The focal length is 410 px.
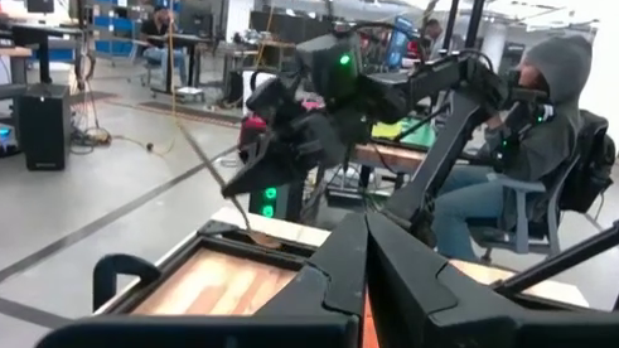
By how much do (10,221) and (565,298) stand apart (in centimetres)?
286.3

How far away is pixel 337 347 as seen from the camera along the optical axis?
0.116 feet

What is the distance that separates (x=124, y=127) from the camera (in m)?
4.604

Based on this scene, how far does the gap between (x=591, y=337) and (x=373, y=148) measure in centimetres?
174.5

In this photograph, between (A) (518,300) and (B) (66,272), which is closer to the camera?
(A) (518,300)

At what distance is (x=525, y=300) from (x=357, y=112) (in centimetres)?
47.1

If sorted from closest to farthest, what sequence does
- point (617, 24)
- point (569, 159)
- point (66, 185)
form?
point (569, 159) < point (66, 185) < point (617, 24)

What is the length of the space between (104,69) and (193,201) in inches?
143.63

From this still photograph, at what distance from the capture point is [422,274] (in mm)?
70

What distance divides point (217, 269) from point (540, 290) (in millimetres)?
593

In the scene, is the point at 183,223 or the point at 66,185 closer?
the point at 183,223

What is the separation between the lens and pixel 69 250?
2295 millimetres

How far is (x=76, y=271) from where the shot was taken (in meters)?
2.120

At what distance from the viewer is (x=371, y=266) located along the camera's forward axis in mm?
88

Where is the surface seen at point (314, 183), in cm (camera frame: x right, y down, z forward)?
(3.8, 6.4, 285.9)

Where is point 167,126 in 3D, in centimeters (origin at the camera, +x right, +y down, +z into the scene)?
(-167.9, -56.2, 488.6)

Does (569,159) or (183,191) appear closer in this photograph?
(569,159)

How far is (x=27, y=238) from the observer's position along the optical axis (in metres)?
2.351

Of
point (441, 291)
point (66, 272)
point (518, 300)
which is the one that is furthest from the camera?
point (66, 272)

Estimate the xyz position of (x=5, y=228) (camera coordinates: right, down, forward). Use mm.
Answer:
(-1745, 314, 2421)

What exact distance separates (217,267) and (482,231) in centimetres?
154.8

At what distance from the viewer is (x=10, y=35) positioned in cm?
359.1

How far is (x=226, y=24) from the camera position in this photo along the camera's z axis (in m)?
5.175
